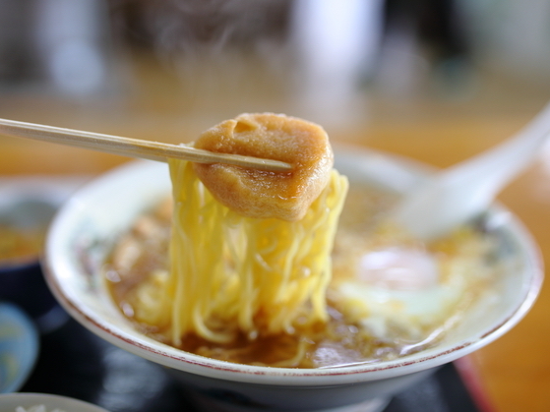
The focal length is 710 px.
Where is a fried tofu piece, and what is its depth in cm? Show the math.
Location: (269, 147)
Edges: (195, 163), (331, 168)
Size in pixels = sqrt((331 - 195)**2 + (168 - 163)**2) = 136 px
Physical size ~ 5.3 cm
Distance = focal length * physical size / size in pixels = 710 * 5.3 / 136 = 27.7 cm
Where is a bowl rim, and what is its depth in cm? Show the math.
Location: (290, 375)
Edges: (58, 300), (519, 320)
Size in pixels = sqrt((519 - 58)**2 + (320 - 300)**2) = 461 px
Physical size ~ 17.2 cm
Distance = focal length * physical size / size in pixels = 710 * 17.2 / 461 = 26.5 cm
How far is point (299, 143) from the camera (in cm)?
28.4
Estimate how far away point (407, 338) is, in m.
0.317
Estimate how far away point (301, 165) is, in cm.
27.8
